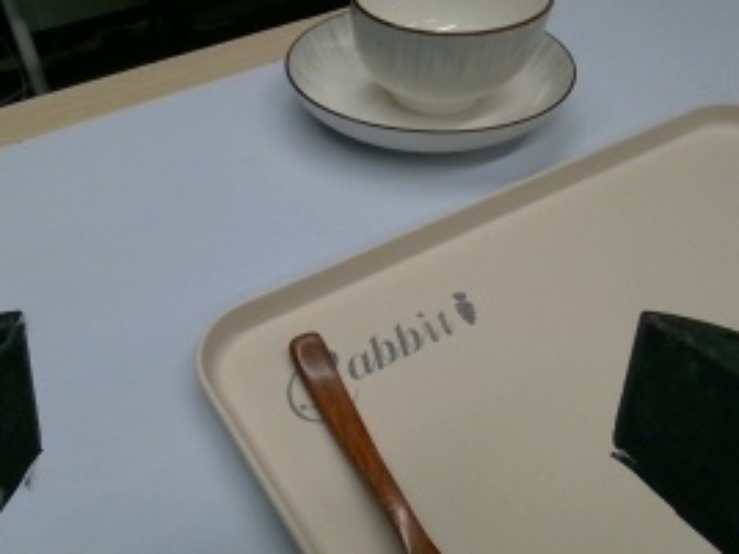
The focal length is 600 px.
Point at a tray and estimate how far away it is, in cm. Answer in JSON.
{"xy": [704, 221], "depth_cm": 31.0}
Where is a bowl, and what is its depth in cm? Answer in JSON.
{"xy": [445, 48], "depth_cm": 31.9}
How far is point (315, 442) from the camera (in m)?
0.232
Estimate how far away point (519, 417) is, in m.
0.236
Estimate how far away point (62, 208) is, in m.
0.342
